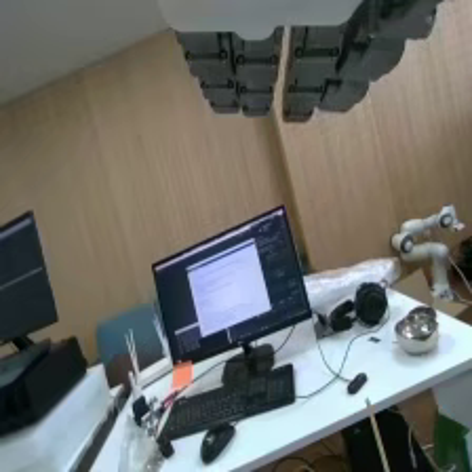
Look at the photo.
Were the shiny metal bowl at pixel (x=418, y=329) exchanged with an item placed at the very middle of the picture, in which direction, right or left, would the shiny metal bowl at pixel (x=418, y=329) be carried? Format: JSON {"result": "left"}
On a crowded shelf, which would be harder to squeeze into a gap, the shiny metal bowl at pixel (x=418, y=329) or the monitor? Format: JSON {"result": "the monitor"}
